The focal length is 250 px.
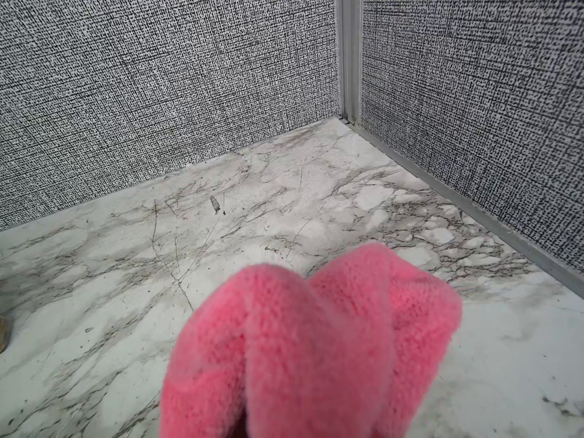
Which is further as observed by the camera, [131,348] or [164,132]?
[164,132]

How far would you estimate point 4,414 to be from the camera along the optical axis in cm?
23.6

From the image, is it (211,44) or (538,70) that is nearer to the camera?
(538,70)

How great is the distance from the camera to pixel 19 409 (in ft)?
0.776

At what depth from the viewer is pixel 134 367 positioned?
0.243 metres

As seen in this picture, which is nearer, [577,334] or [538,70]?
[577,334]

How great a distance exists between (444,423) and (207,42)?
20.76 inches

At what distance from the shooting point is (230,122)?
1.575 ft

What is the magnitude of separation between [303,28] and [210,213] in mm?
341

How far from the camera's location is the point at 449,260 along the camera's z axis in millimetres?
258

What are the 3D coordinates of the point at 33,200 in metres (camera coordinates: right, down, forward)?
(-0.480, -0.033, 0.459)

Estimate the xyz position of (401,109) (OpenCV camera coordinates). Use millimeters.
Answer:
(203, -190, 446)

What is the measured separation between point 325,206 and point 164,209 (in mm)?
275

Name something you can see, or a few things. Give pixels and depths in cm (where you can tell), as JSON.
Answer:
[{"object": "pink cloth", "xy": [314, 341]}, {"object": "marble", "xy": [295, 197], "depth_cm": 37.5}]

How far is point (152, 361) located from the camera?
0.243 m

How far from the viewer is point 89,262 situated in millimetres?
359

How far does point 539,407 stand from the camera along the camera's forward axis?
0.560 feet

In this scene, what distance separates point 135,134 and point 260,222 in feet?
0.985
